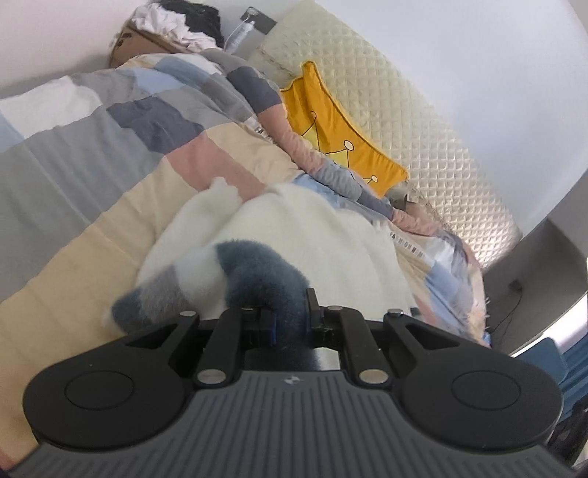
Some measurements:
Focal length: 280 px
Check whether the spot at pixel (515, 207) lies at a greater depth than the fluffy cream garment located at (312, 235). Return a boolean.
true
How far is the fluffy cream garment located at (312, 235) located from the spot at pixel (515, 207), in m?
1.592 metres
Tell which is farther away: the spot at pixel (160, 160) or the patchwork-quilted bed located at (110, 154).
the spot at pixel (160, 160)
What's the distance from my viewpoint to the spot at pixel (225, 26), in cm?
111.6 centimetres
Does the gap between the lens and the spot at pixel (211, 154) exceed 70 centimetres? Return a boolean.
false
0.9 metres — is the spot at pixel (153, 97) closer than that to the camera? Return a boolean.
true
